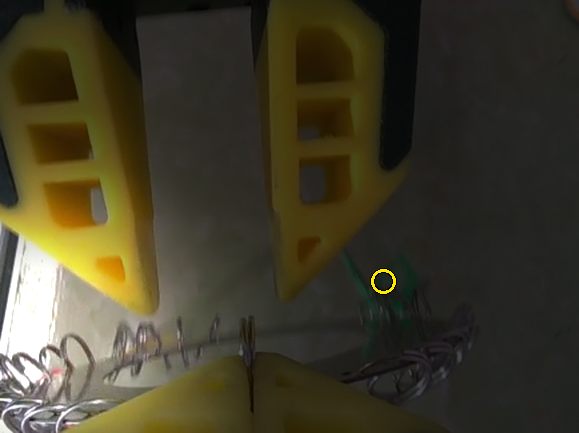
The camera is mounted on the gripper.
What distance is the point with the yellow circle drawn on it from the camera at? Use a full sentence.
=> The z-distance from the camera to the point with the yellow circle drawn on it is 32.0 cm.
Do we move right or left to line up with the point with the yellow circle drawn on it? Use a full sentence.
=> Aligning the TCP with the point with the yellow circle drawn on it requires a shift to the right.
